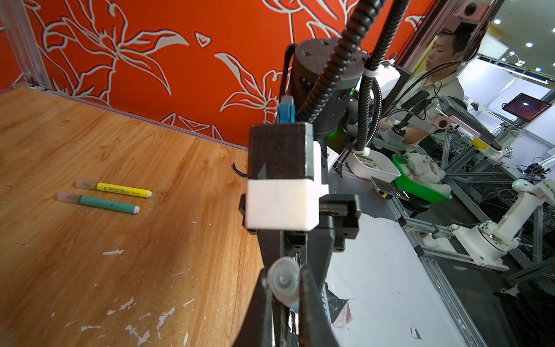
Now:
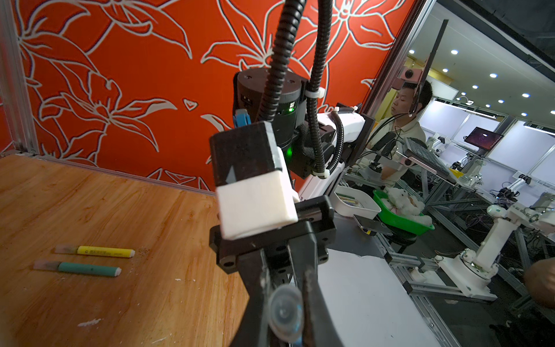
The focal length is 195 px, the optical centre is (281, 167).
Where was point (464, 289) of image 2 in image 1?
[477, 258]
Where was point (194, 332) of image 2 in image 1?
[211, 270]
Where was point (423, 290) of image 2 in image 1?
[434, 255]
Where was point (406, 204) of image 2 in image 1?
[426, 171]
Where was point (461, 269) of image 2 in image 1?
[477, 239]
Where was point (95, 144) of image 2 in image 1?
[106, 81]
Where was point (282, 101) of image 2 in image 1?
moved
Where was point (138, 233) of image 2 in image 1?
[154, 175]
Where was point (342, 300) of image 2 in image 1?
[353, 256]
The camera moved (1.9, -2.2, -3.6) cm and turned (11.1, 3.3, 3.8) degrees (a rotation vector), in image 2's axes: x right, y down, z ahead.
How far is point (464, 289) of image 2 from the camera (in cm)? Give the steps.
In image 1: (477, 258)
Lens distortion: small, but non-square pixels can throw off triangulation
Depth ≈ 69.9 cm
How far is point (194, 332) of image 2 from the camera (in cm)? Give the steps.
In image 1: (211, 270)
Lens distortion: small, but non-square pixels can throw off triangulation
Depth ≈ 36.6 cm
